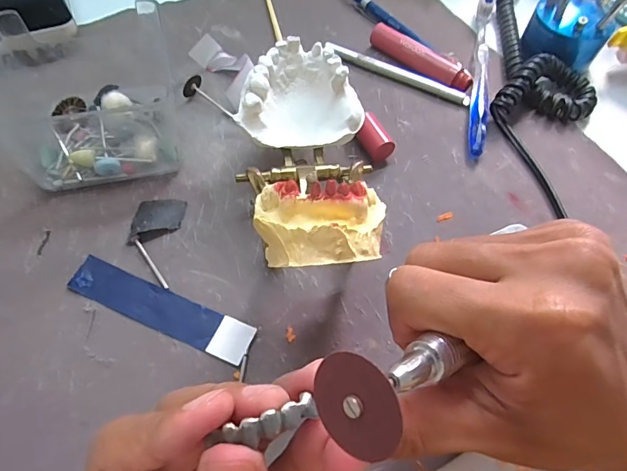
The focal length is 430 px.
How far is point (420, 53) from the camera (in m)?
0.324
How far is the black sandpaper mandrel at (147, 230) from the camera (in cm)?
24.5
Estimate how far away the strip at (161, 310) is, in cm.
22.6
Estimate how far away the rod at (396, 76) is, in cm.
32.9
